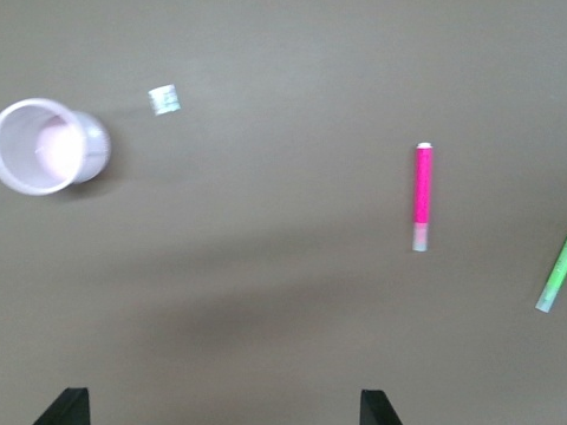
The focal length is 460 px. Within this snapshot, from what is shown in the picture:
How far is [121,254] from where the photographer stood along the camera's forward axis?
1.763 ft

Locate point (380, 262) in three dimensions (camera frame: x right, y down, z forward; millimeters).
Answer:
(120, 62, 573)

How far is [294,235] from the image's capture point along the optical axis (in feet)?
1.827

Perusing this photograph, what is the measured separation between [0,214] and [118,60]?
0.227 meters

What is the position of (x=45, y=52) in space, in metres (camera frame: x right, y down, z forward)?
(-0.265, -0.179, 0.497)

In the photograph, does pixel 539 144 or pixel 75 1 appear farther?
pixel 539 144

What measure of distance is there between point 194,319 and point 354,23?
397mm

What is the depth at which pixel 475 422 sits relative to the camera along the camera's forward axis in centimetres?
61.9

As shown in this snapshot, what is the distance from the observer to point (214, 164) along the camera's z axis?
53.4cm

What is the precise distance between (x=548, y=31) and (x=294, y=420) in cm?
56.6

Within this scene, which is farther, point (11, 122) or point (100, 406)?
point (100, 406)

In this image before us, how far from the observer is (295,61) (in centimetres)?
52.8

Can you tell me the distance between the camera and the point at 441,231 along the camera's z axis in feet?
1.888

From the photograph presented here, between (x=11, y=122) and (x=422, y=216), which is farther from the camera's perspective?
(x=422, y=216)

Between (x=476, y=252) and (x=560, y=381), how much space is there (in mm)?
222

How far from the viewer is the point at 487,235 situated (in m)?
0.583

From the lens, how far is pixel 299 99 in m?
0.534

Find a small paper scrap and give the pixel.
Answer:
(162, 99)
